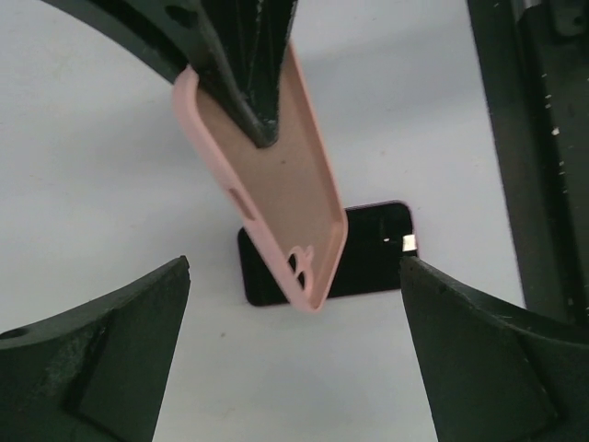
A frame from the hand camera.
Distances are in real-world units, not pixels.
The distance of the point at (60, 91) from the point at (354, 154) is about 31 cm.
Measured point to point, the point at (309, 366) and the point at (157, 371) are 21 cm apart.
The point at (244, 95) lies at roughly 14 cm from the camera.
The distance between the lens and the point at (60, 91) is 37 cm.
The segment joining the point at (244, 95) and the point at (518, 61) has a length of 26 cm.
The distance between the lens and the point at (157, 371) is 12 cm.
